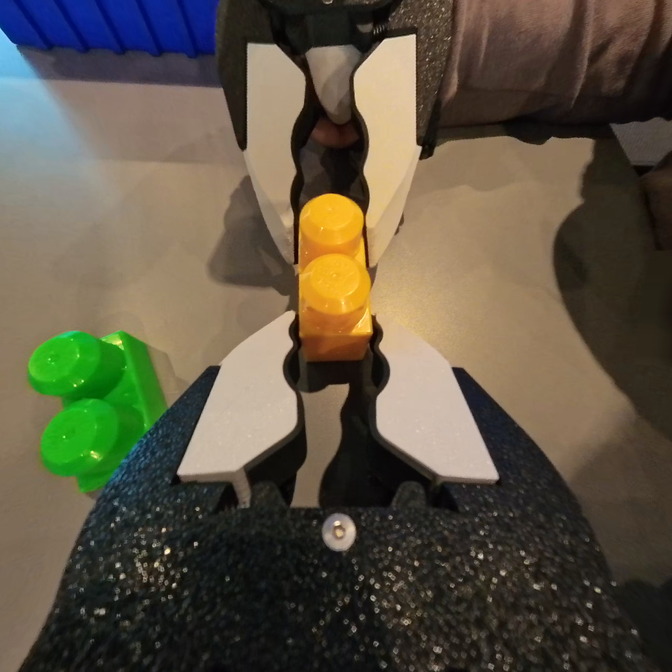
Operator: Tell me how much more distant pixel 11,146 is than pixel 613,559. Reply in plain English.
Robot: With pixel 613,559 set to zero depth, pixel 11,146 sits at 8.2cm.
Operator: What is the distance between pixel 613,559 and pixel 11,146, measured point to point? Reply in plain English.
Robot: From pixel 613,559 to pixel 11,146 it is 43.5cm.
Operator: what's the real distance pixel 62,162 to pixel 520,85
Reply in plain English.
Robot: As the crow flies, pixel 62,162 to pixel 520,85 is 32.6cm.
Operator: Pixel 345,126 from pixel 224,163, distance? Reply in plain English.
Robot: A straight line from pixel 345,126 to pixel 224,163 would be 9.4cm long.
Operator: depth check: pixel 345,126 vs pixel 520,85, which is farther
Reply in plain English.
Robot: In this photo, of pixel 345,126 and pixel 520,85, the more distant one is pixel 520,85.
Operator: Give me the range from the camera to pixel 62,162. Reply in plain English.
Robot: Pixel 62,162 sits 20.1cm from the camera.
